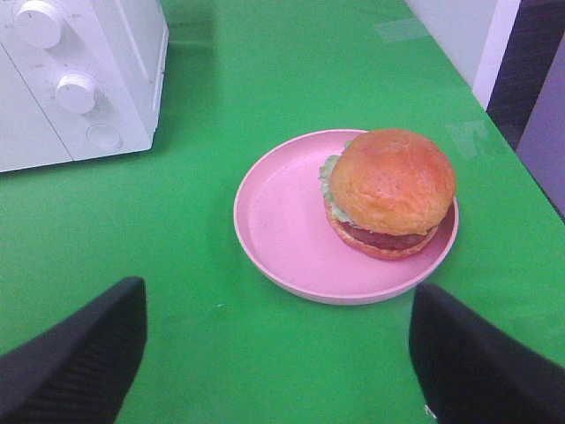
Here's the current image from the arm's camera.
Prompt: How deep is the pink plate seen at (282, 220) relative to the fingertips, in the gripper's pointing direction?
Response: 0.297 m

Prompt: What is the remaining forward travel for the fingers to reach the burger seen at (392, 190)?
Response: 0.199 m

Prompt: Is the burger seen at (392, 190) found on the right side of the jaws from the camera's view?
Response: yes

